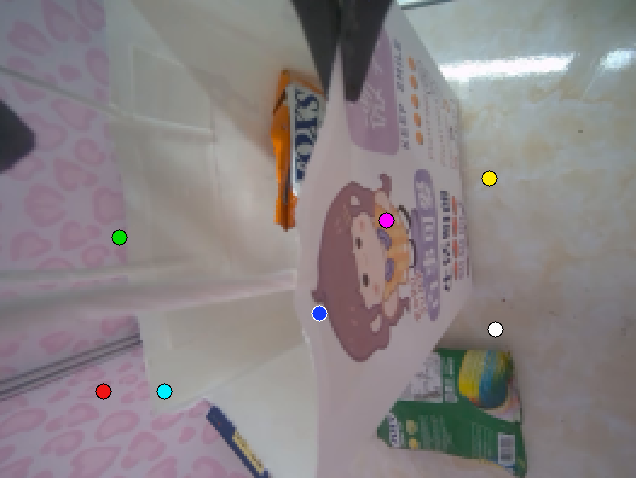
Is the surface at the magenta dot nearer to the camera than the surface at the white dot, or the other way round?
the surface at the magenta dot
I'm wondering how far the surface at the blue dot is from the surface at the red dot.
86.8cm
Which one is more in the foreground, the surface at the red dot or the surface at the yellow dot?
the surface at the yellow dot
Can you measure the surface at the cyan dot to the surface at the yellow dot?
31.9cm
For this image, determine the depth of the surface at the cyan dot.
14.2cm
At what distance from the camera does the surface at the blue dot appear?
8.0cm
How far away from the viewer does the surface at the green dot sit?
79.6cm
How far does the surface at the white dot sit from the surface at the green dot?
90.8cm
